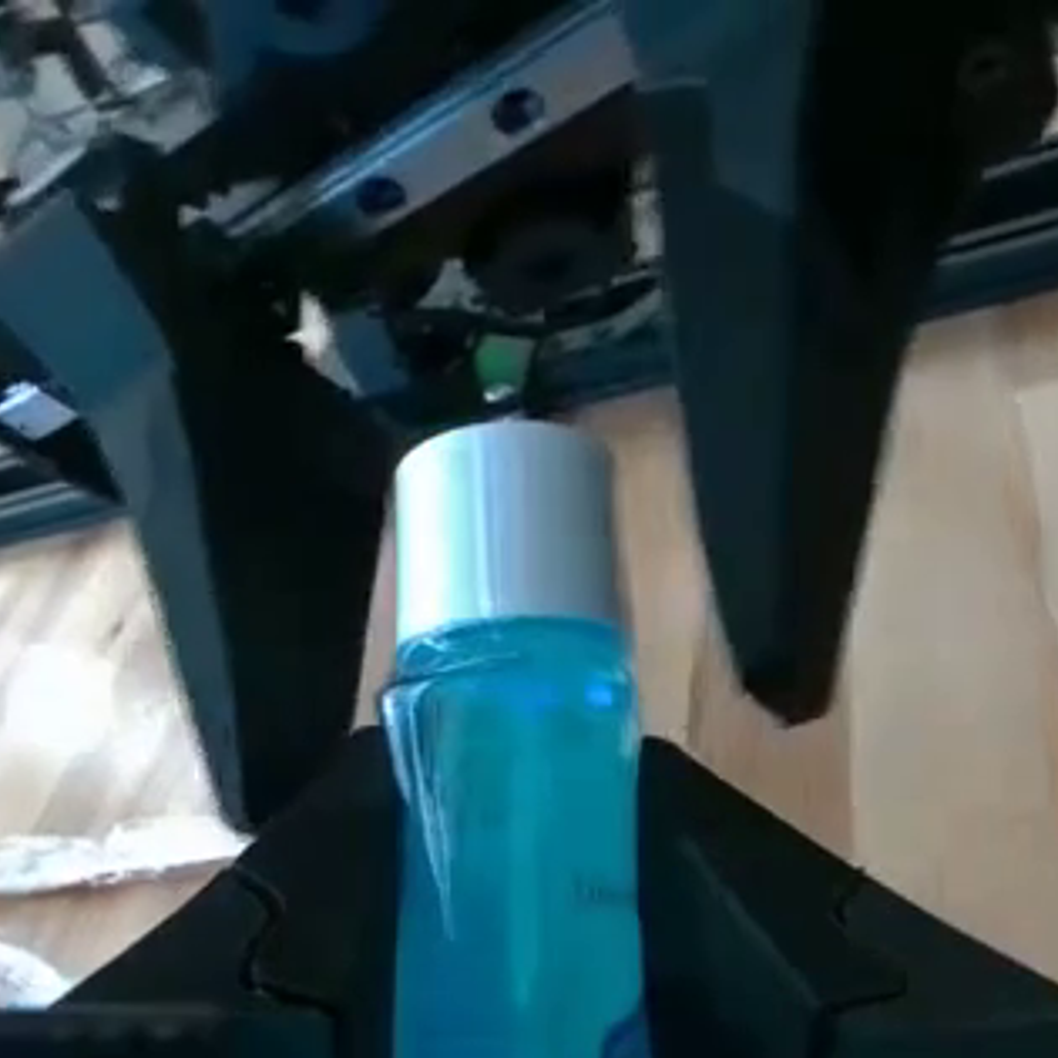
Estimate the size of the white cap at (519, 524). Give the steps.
True size: about 2.1 cm
Edge pixels: (396, 534), (614, 517)
Size in pixels = sqrt((614 - 396)^2 + (534 - 517)^2) = 219 px
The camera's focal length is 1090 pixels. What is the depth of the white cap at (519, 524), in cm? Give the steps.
Distance from the camera = focal length * true size / size in pixels = 1090 * 2.1 / 219 = 10.5 cm
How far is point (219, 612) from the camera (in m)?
0.113
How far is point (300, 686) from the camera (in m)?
0.119
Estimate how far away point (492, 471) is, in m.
0.102
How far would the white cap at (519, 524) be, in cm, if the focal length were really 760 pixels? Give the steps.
Distance from the camera = focal length * true size / size in pixels = 760 * 2.1 / 219 = 7.3 cm
